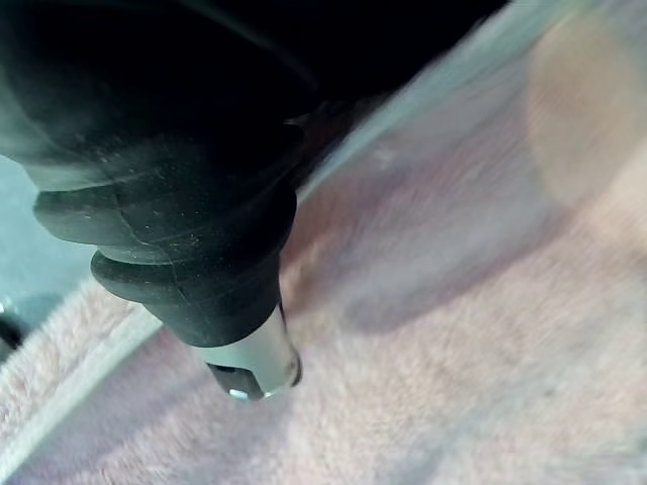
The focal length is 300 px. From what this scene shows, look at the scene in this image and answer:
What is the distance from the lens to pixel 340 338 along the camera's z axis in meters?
0.12

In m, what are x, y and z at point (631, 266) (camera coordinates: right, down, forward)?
(0.124, 0.005, 0.116)

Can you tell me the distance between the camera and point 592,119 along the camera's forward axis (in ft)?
0.34

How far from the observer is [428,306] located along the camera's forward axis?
11.6 cm

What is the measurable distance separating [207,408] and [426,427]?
87 mm

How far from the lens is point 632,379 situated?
0.386 ft

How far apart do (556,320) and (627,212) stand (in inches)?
1.88

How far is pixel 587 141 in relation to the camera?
10.6cm

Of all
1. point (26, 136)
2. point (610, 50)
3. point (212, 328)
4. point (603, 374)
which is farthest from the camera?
point (603, 374)

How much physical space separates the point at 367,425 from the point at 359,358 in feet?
0.09

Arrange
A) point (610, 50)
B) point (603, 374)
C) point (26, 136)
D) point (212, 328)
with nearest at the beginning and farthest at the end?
point (26, 136) < point (212, 328) < point (610, 50) < point (603, 374)

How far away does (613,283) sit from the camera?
0.12m

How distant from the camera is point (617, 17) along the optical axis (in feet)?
0.32

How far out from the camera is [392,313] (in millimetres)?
117

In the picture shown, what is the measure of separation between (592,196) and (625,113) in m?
0.03

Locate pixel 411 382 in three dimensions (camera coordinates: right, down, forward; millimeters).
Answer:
(38, 50, 119)

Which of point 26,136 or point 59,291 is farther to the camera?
point 59,291

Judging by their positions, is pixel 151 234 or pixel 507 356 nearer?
pixel 151 234

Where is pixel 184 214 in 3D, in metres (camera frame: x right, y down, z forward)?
(-0.021, -0.006, 0.049)

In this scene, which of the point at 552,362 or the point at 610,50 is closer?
the point at 610,50

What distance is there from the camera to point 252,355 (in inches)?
2.97

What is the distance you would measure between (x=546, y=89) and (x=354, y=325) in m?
0.10
